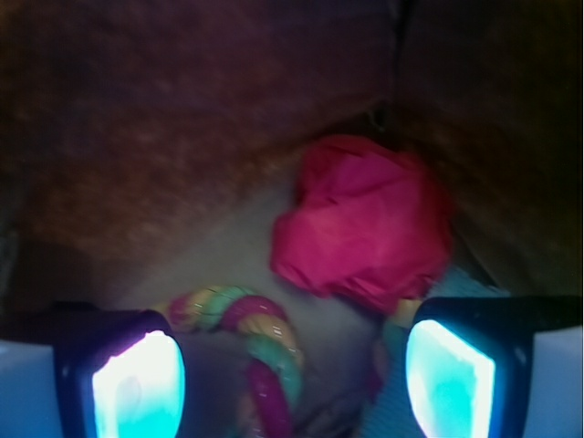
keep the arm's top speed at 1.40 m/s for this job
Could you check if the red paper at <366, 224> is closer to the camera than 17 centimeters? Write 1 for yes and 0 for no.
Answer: 1
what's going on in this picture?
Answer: a gripper with brightly lit fingers is over a dim space holding a crumpled pinkish-red thing, a striped twisted hook shape and something teal and textured.
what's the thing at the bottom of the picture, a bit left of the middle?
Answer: a striped, twisted candy cane shape
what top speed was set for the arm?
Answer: 1.40 m/s
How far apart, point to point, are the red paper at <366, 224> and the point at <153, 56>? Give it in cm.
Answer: About 7.2 centimeters
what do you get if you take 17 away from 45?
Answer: 45 minus 17 is 28.
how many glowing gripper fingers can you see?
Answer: there are two glowing gripper fingers.
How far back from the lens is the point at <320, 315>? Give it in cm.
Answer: About 12.0 centimeters
